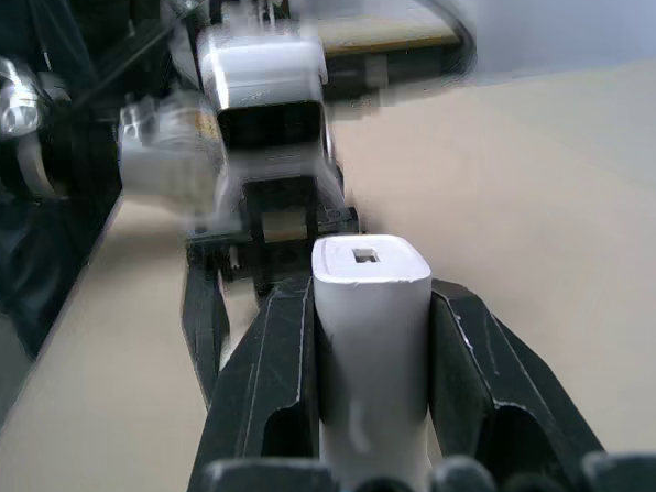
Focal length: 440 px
The point at column 34, row 190 appears at a camera distance of 27 centimetres.
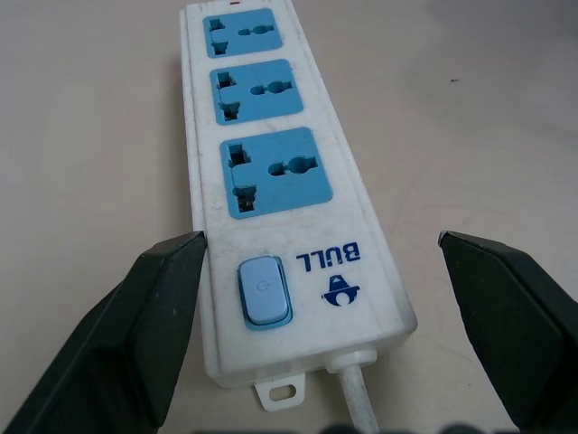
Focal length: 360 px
The point at column 365, row 404 appears at a camera distance of 9 centimetres.
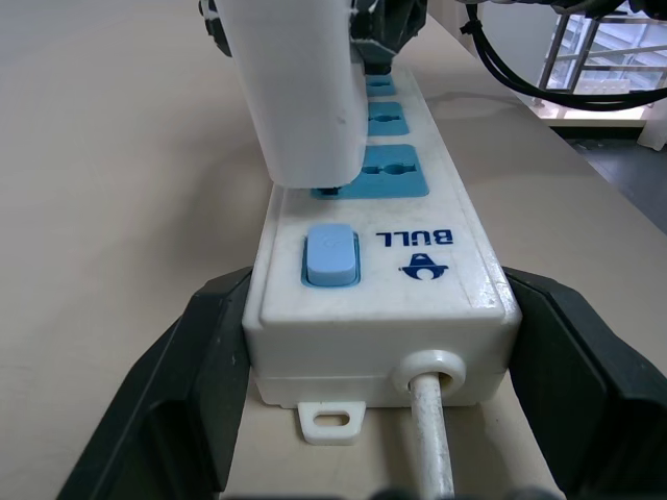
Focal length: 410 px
The point at column 282, row 431 appears at a camera distance of 10 centimetres.
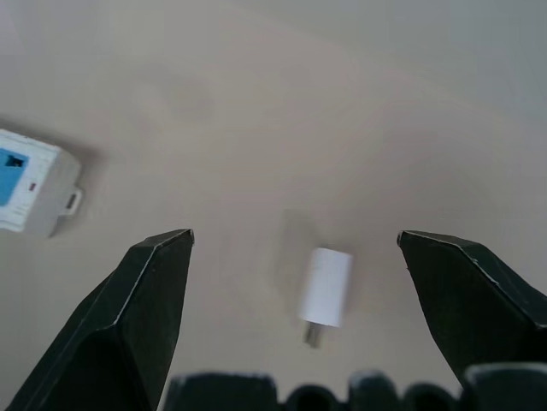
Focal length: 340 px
The point at column 166, row 116 appears at a camera distance of 27 centimetres.
